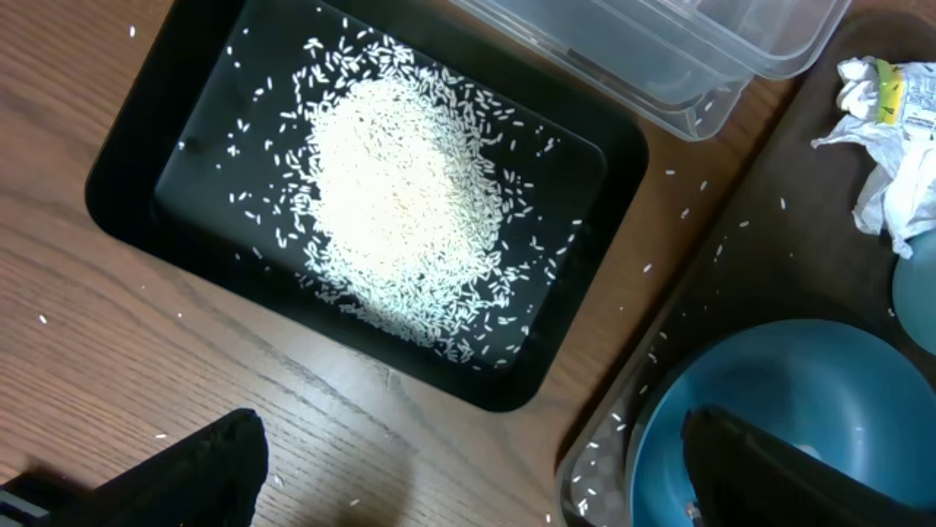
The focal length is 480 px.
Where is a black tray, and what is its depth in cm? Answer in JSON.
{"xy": [157, 205], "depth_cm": 28.8}
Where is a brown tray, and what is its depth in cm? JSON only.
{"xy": [797, 268], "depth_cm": 31.9}
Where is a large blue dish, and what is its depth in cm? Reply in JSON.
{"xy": [808, 378], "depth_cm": 31.7}
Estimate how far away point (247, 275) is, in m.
0.294
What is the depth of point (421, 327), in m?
0.303
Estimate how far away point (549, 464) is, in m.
0.316
